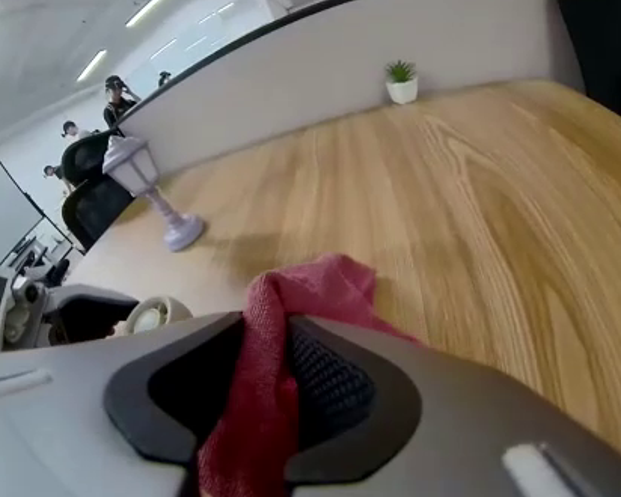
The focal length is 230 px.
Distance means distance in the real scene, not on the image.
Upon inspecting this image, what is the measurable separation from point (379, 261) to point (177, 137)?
0.671m

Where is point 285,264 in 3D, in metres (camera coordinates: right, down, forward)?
(-0.027, 0.018, 0.247)

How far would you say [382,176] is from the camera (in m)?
0.292

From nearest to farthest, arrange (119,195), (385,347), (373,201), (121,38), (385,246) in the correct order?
(385,347), (385,246), (373,201), (119,195), (121,38)

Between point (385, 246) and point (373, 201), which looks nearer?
point (385, 246)

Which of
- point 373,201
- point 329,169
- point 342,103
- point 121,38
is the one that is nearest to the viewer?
point 373,201

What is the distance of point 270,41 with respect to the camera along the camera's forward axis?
366 mm

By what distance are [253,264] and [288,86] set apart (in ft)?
1.430

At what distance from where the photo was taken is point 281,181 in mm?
364

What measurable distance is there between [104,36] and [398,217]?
6128 millimetres

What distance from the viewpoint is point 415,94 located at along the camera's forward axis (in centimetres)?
40.9

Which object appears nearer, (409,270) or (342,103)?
(409,270)

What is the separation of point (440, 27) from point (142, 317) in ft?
2.321

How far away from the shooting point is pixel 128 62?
2959 mm

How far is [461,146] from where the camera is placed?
278 millimetres

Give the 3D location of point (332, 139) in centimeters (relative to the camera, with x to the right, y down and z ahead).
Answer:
(4.8, -21.1, 41.2)

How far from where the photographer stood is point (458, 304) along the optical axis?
167 mm

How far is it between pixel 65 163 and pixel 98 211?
210 mm

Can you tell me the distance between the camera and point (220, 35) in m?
3.091

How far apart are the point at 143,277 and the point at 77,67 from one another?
20.217 ft

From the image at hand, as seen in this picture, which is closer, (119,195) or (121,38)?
(119,195)

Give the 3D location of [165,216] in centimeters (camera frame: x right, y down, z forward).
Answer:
(-22.6, -4.5, 30.6)

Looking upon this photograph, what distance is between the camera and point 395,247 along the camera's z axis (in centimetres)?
21.8
